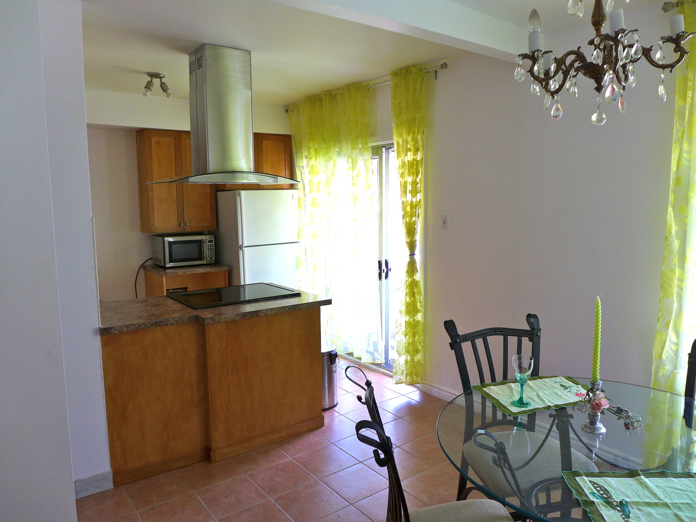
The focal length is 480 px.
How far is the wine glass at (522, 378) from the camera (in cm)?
193.8
